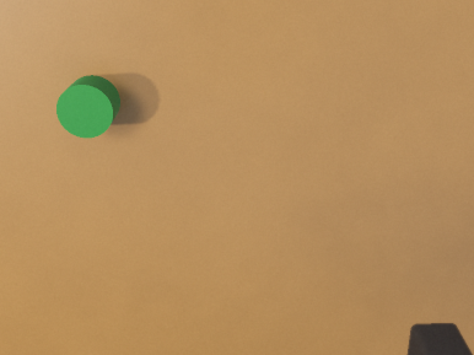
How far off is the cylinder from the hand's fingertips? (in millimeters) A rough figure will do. 177
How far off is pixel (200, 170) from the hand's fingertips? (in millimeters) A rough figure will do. 190
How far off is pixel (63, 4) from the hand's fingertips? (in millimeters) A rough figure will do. 207
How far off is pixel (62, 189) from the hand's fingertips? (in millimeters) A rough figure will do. 211
